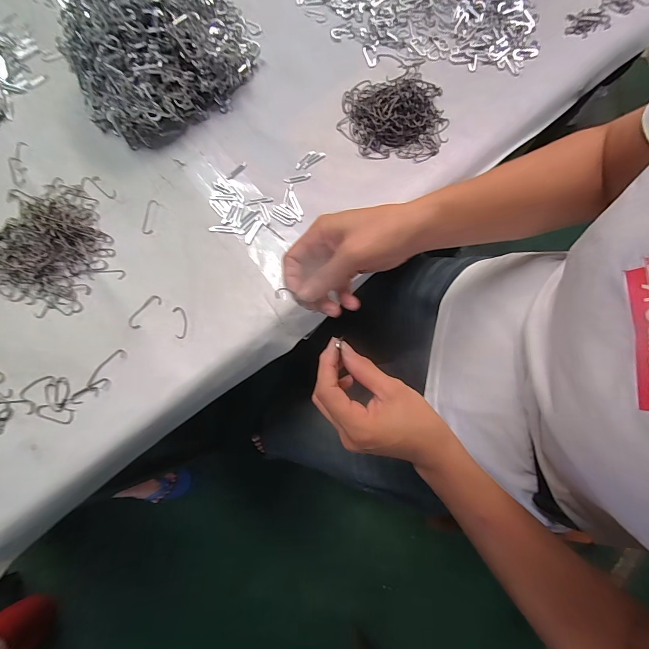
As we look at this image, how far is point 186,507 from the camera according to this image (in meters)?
1.297

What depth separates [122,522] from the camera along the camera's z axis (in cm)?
119.3

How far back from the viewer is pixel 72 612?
101.4 cm

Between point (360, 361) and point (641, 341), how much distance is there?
17.5 centimetres

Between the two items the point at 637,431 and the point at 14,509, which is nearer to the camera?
the point at 637,431

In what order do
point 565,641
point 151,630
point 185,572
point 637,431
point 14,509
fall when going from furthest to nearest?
1. point 185,572
2. point 151,630
3. point 14,509
4. point 565,641
5. point 637,431

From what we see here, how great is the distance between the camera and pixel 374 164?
0.437 meters

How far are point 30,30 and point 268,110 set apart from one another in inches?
15.13

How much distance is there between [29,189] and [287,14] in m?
0.442

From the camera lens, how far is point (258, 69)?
18.36 inches

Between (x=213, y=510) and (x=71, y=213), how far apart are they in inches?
50.58

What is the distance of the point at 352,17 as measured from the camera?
19.45 inches

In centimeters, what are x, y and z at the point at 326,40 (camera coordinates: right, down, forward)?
(0.3, -41.9, 48.5)

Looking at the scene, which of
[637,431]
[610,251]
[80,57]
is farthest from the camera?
[80,57]

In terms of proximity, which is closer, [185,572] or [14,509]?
[14,509]

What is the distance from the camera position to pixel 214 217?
41.0 cm

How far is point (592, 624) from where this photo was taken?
230mm

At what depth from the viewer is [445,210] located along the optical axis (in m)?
0.267

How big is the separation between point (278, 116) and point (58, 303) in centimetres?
36.2

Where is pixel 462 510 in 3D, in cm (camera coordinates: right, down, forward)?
(10.9, 14.6, 25.9)

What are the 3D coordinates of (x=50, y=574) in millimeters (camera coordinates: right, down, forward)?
(-855, 780, 1027)

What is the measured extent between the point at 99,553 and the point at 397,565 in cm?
99.7
